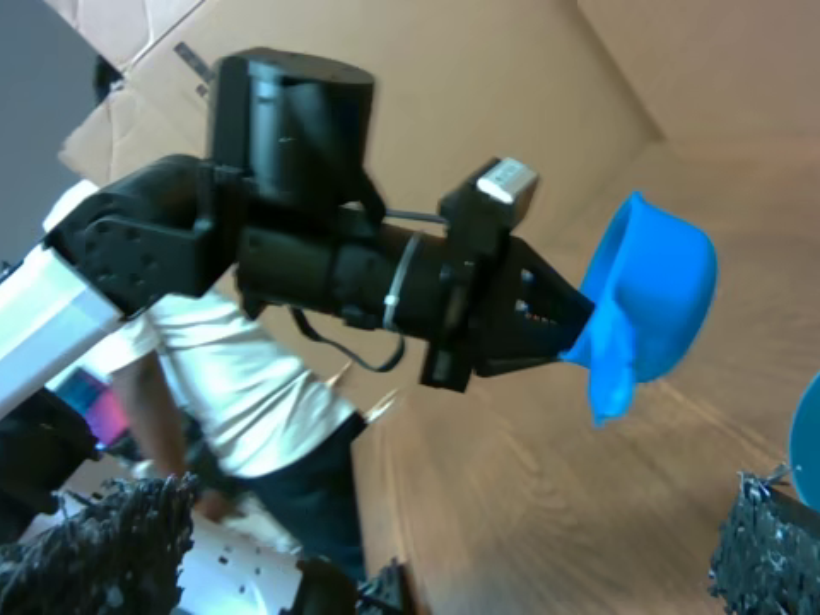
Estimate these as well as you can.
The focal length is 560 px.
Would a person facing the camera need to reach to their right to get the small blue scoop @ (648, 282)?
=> no
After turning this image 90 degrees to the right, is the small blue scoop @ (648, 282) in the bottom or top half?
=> bottom
